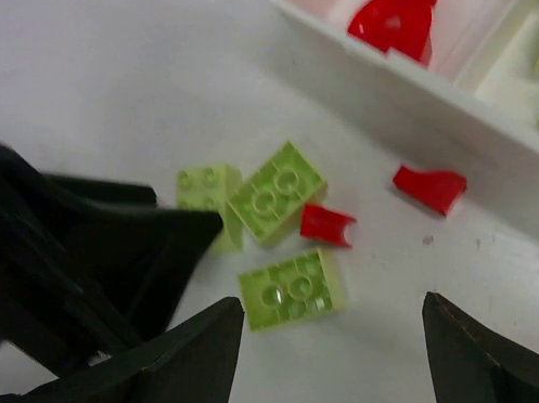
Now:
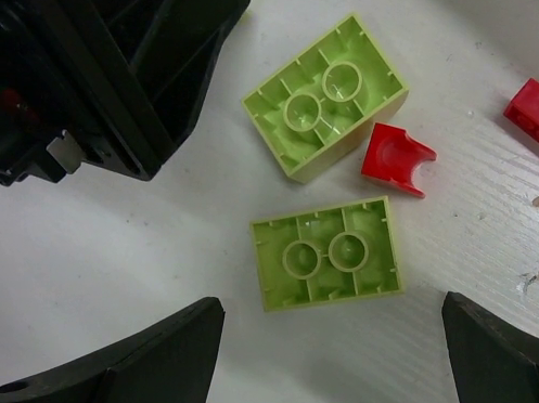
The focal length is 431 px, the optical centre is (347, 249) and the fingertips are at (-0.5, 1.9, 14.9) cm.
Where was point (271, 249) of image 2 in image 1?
[252, 292]
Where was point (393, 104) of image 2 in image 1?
[321, 190]
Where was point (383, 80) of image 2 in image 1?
[313, 176]
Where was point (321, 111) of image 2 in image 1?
[276, 200]
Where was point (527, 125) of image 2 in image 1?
[408, 193]
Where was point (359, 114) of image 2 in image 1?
[300, 199]
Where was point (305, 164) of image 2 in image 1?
[269, 233]
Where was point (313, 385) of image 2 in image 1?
[293, 379]
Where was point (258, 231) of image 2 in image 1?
[243, 281]
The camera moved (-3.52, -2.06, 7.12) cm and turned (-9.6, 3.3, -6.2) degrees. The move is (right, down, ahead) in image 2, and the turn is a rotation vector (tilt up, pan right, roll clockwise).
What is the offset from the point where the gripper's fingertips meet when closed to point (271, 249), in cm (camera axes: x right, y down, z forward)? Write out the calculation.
Match in image 1: (252, 292)
Lens distortion: small
Without the rotation = (252, 292) rotated by (9.6, -3.3, 6.2) degrees = (225, 208)
Shift in x = 225 - 271 = -46 px
Pixels from centre = 225 - 347 = -122 px
Depth = (focal length · move right - pixels from centre · move ahead) / shift = (431 · (-3.52) - (-122) · 7.12) / (-46) = (-1517.12 - (-868.64)) / (-46) = -648.48 / (-46) = 14.1 cm
Right of the camera = (x - centre x) · depth / focal length = (271 - 347) · 14.1 / 431 = -2.5 cm
Down from the camera = (y - centre y) · depth / focal length = (249 - 249) · 14.1 / 431 = 0.0 cm
From the fingertips = (right, down, depth) - fingertips = (-2.5, 0.0, 14.1) - (-0.5, 1.9, 14.9) = (-2.0, -1.9, -0.8) cm
If I closed now, would that point be between the fingertips? maybe
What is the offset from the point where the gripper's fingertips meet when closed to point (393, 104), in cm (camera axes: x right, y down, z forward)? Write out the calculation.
Match in image 1: (321, 190)
Lens distortion: small
Without the rotation = (321, 190) rotated by (9.6, -3.3, 6.2) degrees = (305, 110)
Shift in x = 305 - 393 = -88 px
Pixels from centre = 305 - 347 = -42 px
Depth = (focal length · move right - pixels from centre · move ahead) / shift = (431 · (-3.52) - (-42) · 7.12) / (-88) = (-1517.12 - (-299.04)) / (-88) = -1218.08 / (-88) = 13.8 cm
Right of the camera = (x - centre x) · depth / focal length = (393 - 347) · 13.8 / 431 = 1.5 cm
Down from the camera = (y - centre y) · depth / focal length = (104 - 249) · 13.8 / 431 = -4.6 cm
From the fingertips = (right, down, depth) - fingertips = (1.5, -4.6, 13.8) - (-0.5, 1.9, 14.9) = (2.0, -6.5, -1.1) cm
If I closed now, would that point be between the fingertips? no
